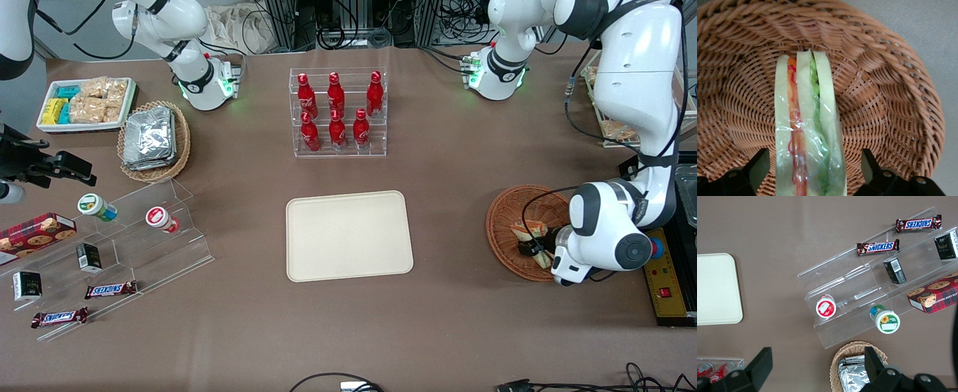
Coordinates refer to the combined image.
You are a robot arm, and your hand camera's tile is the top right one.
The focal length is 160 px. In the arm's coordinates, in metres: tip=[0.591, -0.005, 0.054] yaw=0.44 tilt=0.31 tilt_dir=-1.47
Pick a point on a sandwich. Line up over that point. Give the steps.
Sandwich: at (807, 130)
Spot straight below the gripper: (822, 125)
Error right in the image ≈ 0.000 m
Error up in the image ≈ 0.044 m, ignoring height (the point only appears below the landing spot because of the viewpoint)
Image right, in the arm's axes = (cos(yaw), sin(yaw)) = (cos(0.44), sin(0.44)) = (0.905, 0.426)
Image up, in the arm's axes = (-sin(yaw), cos(yaw)) = (-0.426, 0.905)
Move = error right × image right + error up × image up = 0.000 × (0.905, 0.426) + 0.044 × (-0.426, 0.905) = (-0.019, 0.040) m
Goal = tip + move = (0.591, -0.005) + (-0.019, 0.040) = (0.572, 0.035) m
Length of the move = √((-0.019)² + 0.040²) = 0.044 m
Lined up before moving (within 0.02 m)? 0.044 ≥ 0.02, so no
